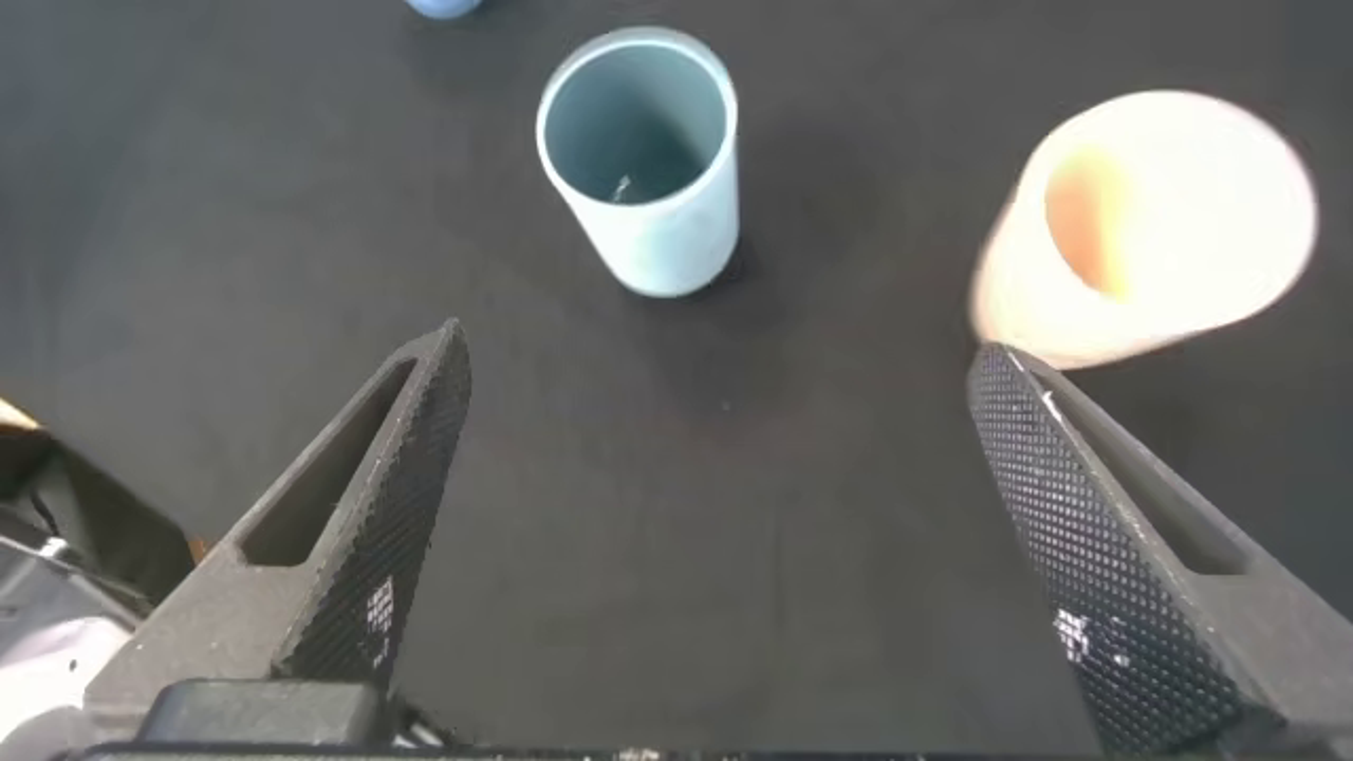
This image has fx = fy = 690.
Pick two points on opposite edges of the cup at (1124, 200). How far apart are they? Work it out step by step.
Real span ≈ 7.8 cm
Endpoints: (1094, 108), (1171, 341)
Span in the image = √((1171 - 1094)² + (341 - 108)²) = 245 px
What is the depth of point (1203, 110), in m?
0.21
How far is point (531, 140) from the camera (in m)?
0.37
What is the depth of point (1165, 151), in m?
0.23
